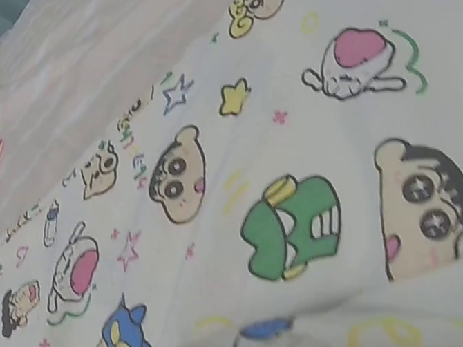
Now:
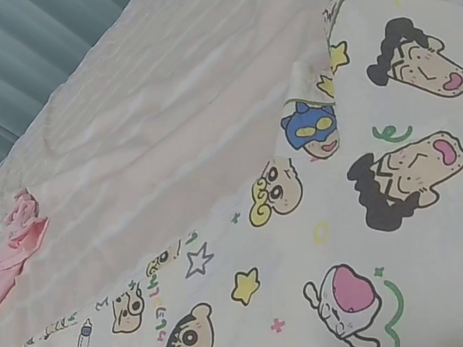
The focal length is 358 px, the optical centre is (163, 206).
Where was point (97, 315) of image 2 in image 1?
[64, 191]
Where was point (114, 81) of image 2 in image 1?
[65, 3]
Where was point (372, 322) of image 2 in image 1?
[390, 64]
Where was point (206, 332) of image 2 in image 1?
[196, 157]
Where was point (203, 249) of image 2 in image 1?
[181, 81]
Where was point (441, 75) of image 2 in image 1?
out of view
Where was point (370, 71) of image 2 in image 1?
out of view
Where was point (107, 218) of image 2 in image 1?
[68, 108]
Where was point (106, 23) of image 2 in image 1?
out of view
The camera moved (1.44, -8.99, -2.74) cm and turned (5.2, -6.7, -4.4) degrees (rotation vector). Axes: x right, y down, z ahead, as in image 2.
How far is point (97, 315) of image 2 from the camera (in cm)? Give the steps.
In image 1: (64, 191)
Lens distortion: small
Without the rotation = (64, 191) rotated by (-5.2, 6.7, 4.4) degrees = (108, 218)
Disparity in y = 218 - 315 = -97 px
Pixels from centre = 218 - 206 = 12 px
Depth = (focal length * move down - pixels from centre * move ahead) / disparity = (358 * (-8.99) - 12 * (-2.74)) / (-97) = (-3218.42 - (-32.88)) / (-97) = -3185.54 / (-97) = 32.8 cm
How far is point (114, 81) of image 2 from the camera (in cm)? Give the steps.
In image 1: (65, 3)
Lens distortion: too large to triangulate
Estimated depth ~ 69.1 cm
